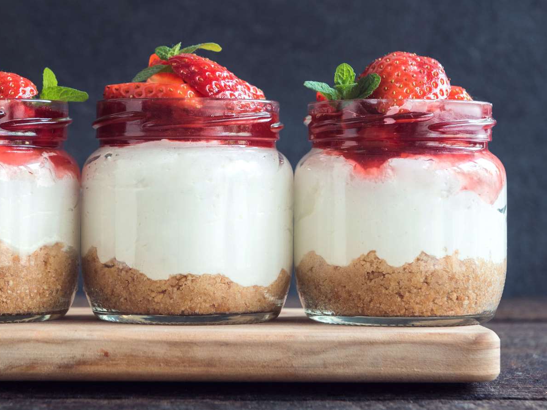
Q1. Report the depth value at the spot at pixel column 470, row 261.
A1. Roughly 454 millimetres from the viewpoint.

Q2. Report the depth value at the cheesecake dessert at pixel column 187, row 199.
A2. Roughly 453 millimetres from the viewpoint.

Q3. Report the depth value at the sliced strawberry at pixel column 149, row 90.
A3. Roughly 469 millimetres from the viewpoint.

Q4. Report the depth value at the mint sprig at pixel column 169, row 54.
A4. Roughly 485 millimetres from the viewpoint.

